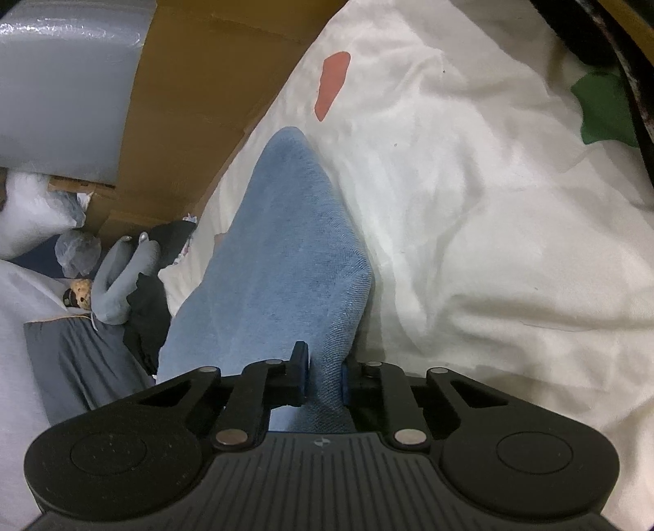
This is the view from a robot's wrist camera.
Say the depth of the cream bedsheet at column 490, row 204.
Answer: ~12.0 centimetres.
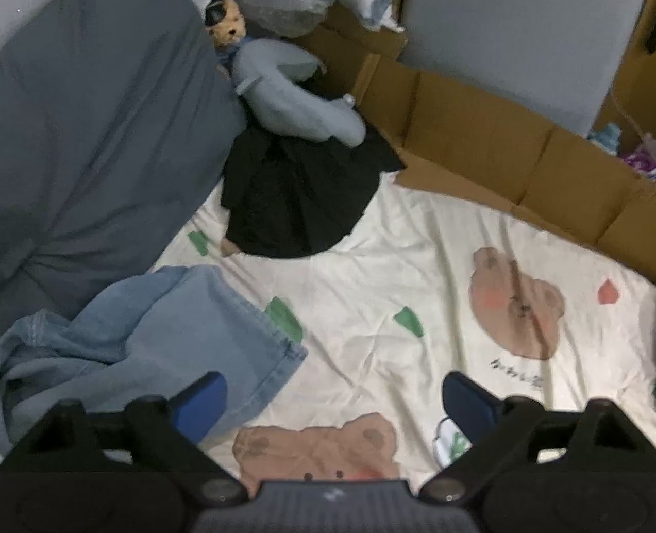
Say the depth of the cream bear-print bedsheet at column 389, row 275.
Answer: ~58.2 centimetres.
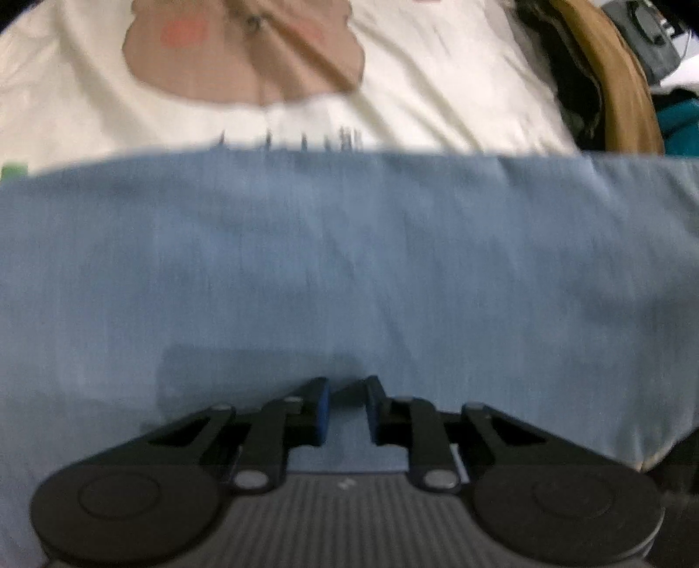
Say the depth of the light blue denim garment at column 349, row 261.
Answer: ~16.4 centimetres.
